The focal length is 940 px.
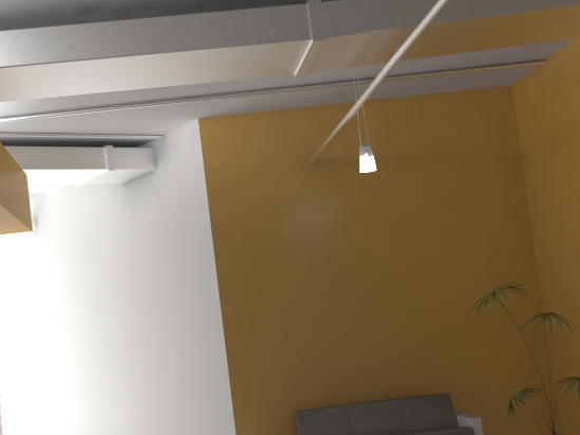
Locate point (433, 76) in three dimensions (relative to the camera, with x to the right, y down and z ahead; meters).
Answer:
(1.68, -1.65, 11.44)

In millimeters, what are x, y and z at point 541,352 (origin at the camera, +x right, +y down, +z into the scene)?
(3135, 1704, 12053)

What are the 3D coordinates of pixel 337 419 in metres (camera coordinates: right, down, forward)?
(0.57, 2.41, 11.18)

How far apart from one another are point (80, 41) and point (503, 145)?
6623 millimetres

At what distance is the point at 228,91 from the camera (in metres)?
10.8

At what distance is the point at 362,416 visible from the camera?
36.8 feet

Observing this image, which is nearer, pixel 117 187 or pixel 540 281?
pixel 540 281

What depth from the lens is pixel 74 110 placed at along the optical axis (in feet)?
34.6

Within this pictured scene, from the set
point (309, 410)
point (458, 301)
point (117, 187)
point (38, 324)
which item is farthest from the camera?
point (38, 324)

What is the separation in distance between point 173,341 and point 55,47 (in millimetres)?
5993

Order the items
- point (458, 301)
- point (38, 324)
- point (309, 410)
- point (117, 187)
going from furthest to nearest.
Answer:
point (38, 324)
point (117, 187)
point (458, 301)
point (309, 410)

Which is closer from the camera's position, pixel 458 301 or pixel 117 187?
pixel 458 301

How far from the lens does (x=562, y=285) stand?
11.5 m

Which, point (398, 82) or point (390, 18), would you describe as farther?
point (398, 82)

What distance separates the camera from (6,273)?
56.4ft

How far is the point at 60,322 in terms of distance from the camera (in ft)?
50.4

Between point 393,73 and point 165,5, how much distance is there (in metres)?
3.93

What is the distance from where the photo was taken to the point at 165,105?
10984 millimetres

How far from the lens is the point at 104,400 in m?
14.2

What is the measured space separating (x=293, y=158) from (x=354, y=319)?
2.16 meters

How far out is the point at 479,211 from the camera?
12.2m

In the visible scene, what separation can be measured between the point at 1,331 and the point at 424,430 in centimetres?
952

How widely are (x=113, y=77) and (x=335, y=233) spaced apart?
15.4ft
